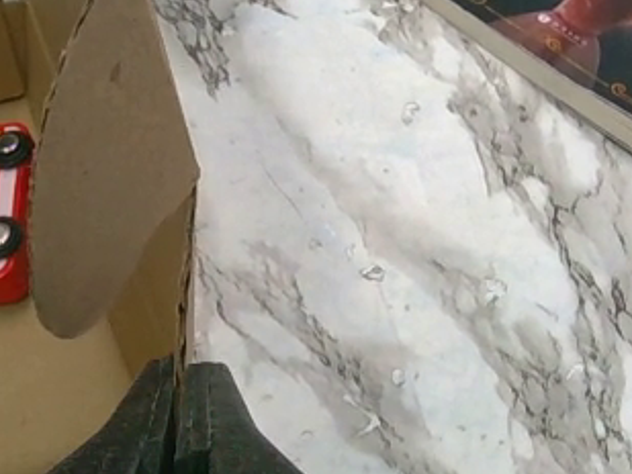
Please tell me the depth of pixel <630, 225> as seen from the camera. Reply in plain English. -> Roughly 0.334 m.
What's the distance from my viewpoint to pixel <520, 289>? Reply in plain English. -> About 0.314 m.
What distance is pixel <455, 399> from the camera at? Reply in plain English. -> It's about 0.288 m away.
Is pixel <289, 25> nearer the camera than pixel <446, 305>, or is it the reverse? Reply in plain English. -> Pixel <446, 305>, it seems.
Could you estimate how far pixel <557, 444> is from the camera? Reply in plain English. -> 0.285 m from the camera.
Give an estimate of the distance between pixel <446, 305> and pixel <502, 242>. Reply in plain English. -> approx 0.037 m
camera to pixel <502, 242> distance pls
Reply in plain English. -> Roughly 0.323 m from the viewpoint.
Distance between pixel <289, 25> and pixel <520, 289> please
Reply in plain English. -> I'd say 0.154 m.
